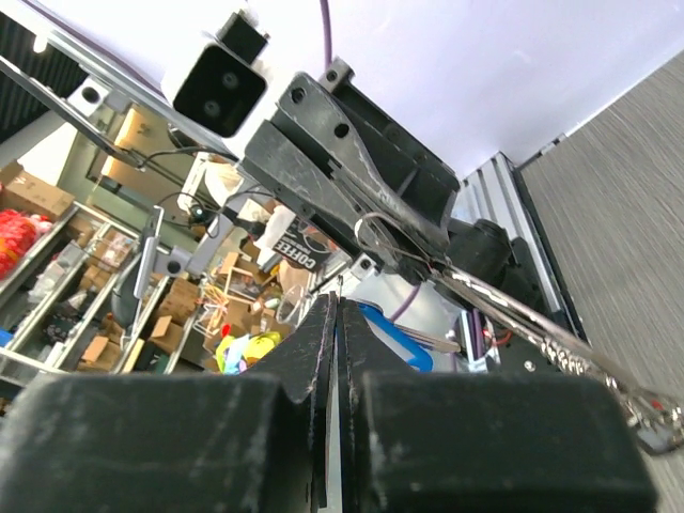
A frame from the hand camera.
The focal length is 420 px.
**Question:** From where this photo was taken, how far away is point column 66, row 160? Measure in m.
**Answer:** 3.931 m

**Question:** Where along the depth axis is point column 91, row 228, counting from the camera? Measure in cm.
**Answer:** 366.5 cm

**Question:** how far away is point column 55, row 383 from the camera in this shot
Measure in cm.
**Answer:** 3.4 cm

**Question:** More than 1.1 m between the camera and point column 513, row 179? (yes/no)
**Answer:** no

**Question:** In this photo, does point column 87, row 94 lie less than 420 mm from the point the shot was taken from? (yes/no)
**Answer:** no

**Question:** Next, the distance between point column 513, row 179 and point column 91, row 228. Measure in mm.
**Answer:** 3917 mm

